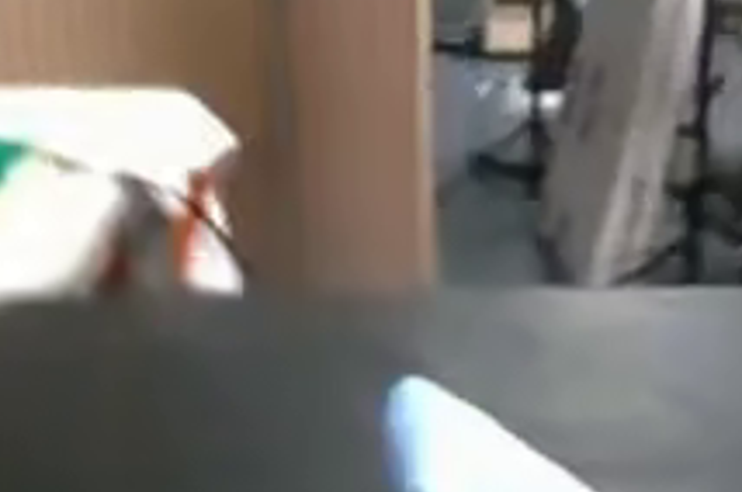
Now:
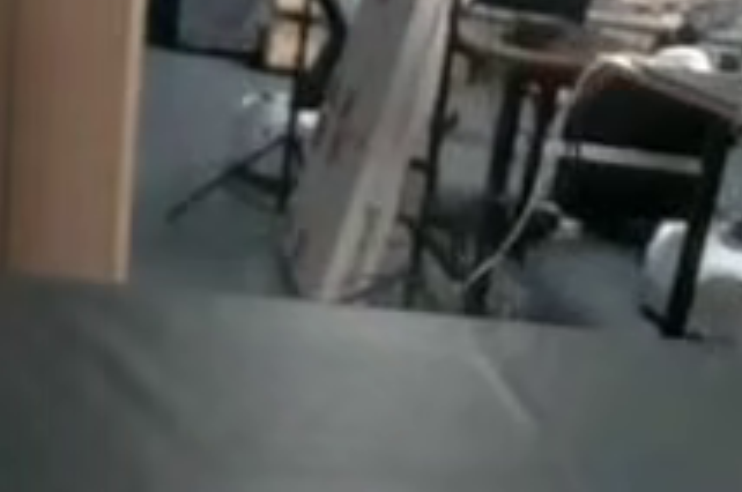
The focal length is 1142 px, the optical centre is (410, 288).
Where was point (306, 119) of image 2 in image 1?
[549, 100]
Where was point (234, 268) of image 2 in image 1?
[499, 258]
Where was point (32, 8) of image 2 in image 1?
[308, 29]
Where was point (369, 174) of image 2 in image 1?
[632, 147]
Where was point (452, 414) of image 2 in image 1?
out of view
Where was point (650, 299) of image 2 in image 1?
out of view
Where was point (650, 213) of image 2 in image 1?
out of view
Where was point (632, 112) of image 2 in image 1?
out of view
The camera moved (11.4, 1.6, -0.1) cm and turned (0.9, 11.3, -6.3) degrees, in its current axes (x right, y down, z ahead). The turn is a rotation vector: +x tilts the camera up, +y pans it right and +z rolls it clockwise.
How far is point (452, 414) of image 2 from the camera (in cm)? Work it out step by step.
Same point in image 1: out of view, so can't triangulate
Depth ~ 54.0 cm
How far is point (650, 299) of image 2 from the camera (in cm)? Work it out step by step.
Same point in image 1: out of view, so can't triangulate
Depth ~ 328.2 cm
